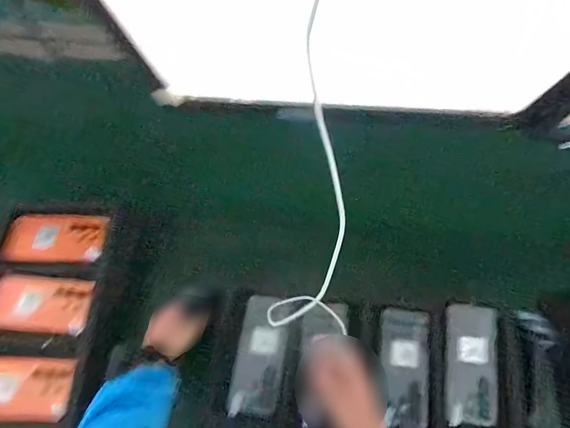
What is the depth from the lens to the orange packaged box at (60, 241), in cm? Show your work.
Opposite edges: (4, 237), (106, 239)
True span across the line of sight ≈ 18.8 cm
Span in the image = √((106 - 4)² + (239 - 237)²) = 102 px
Focal length ≈ 370 px
Depth = focal length × true span / span in the image = 370 × 18.8 / 102 = 68.2 cm
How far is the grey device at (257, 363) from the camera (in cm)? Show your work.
Opposite edges: (271, 296), (249, 416)
True span across the line of sight ≈ 19.9 cm
Span in the image = √((271 - 249)² + (416 - 296)²) = 122 px
Depth = focal length × true span / span in the image = 370 × 19.9 / 122 = 60.4 cm
